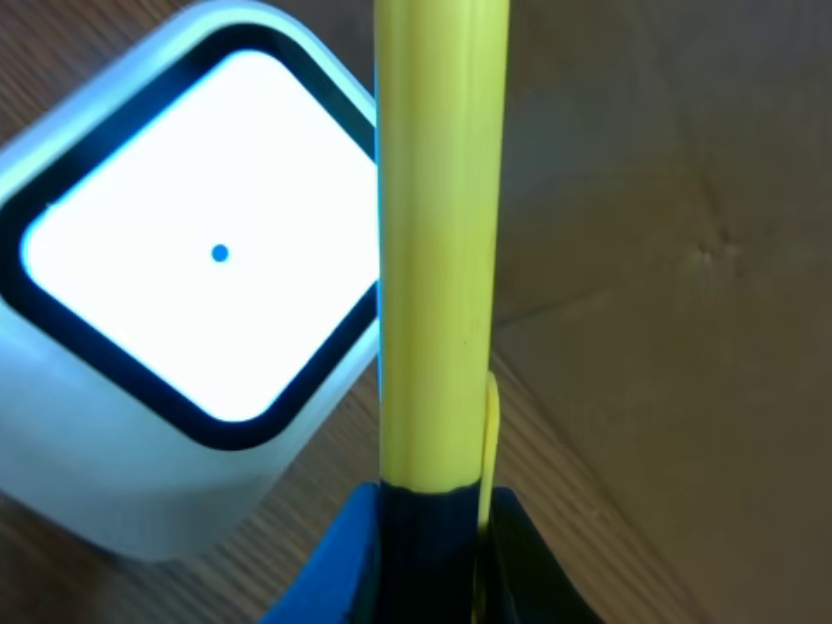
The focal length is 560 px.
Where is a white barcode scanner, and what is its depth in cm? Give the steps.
Pixel: (137, 269)
Edges: (31, 128), (287, 463)
Size in the image = √((287 − 31)² + (463 − 128)²) = 422 px
True size ≈ 8.8 cm
Distance from the camera = focal length × true size / size in the image = 560 × 8.8 / 422 = 11.7 cm
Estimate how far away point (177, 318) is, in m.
0.121
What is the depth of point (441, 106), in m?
0.061
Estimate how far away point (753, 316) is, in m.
0.214
